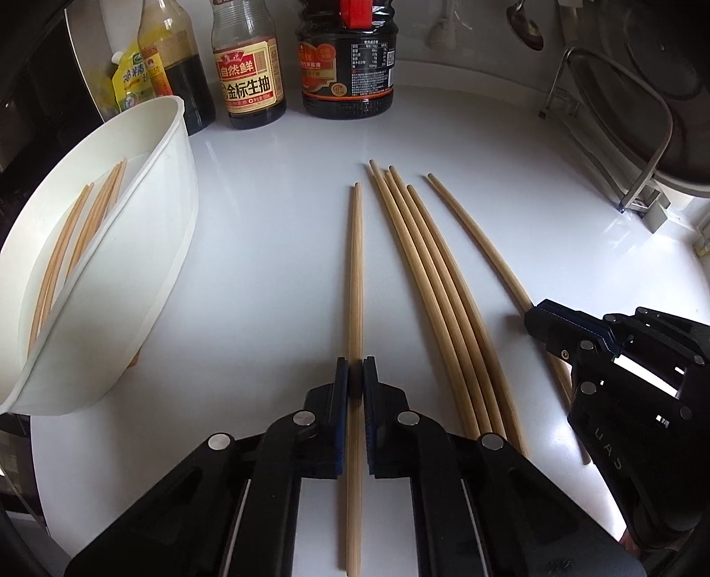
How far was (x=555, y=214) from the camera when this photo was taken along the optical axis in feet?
0.603

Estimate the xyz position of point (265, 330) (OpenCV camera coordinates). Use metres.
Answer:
(-0.047, 0.018, 0.138)

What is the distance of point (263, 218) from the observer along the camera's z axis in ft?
0.569

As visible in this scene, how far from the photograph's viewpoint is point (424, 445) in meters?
0.064

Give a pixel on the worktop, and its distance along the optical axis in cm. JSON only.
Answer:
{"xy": [274, 230], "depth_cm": 16.8}

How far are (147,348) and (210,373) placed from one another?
5.3cm

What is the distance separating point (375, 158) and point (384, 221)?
0.240 feet

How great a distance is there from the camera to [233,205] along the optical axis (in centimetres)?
18.0

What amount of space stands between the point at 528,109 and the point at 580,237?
29.6 cm

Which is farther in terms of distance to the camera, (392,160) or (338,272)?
(392,160)

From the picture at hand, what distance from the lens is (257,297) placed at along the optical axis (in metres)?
0.147

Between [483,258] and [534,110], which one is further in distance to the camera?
[534,110]

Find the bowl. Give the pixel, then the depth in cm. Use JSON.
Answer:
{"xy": [172, 212], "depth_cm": 11.9}

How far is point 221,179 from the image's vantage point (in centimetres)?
19.5

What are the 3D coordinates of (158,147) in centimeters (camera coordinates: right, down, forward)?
(-9.6, -7.3, 9.2)

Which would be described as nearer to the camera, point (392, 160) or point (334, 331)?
point (334, 331)

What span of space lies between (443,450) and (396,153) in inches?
8.66

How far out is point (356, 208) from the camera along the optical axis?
0.173 metres

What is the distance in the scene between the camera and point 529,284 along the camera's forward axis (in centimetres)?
15.2
